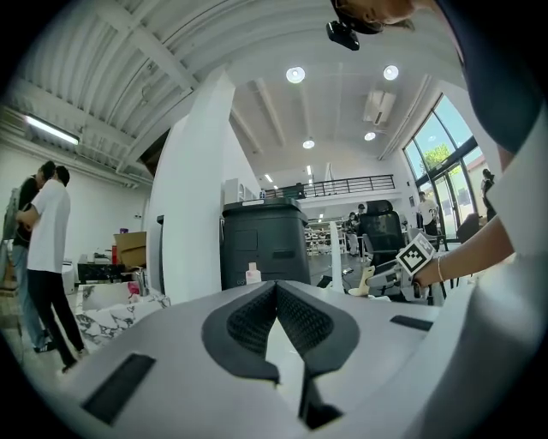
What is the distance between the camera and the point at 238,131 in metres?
5.033

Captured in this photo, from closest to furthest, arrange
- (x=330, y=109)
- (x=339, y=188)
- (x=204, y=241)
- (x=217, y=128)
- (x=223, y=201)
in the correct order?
(x=204, y=241), (x=217, y=128), (x=223, y=201), (x=330, y=109), (x=339, y=188)

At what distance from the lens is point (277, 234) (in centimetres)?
72.8

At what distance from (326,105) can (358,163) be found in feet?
10.239

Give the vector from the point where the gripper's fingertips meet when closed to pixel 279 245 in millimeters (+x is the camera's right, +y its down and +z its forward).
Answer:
(20, 94, 603)

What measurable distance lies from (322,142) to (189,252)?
22.671 ft

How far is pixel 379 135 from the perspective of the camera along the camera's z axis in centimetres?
426.4

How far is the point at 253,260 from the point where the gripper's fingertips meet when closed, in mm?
641

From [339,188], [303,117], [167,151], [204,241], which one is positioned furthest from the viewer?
[339,188]

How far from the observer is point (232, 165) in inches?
94.54

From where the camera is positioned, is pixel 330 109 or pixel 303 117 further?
pixel 303 117

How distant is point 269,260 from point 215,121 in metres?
0.985

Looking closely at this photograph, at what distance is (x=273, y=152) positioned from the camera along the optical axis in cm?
645.4

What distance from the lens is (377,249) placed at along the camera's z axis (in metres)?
1.044

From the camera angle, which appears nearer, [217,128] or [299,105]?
[217,128]

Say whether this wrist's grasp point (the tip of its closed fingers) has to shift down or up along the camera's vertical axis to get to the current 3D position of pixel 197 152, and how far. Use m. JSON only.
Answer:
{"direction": "up", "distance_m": 0.424}

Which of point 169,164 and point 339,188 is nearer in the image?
point 169,164

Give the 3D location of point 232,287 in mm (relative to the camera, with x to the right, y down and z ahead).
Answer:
(-254, 414, 710)

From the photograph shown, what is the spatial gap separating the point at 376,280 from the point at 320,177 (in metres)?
7.030

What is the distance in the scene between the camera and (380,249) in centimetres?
103.4

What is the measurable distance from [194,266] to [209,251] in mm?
115

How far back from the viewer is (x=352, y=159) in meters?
5.470

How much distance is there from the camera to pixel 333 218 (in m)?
6.473

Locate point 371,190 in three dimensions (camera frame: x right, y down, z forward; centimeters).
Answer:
(429.1, -127.2, 490.4)

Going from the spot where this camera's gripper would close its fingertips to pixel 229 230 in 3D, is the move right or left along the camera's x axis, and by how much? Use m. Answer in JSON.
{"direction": "left", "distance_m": 0.295}

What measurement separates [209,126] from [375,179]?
22.653ft

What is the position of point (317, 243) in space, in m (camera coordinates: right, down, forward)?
(2.044, 1.137, 5.967)
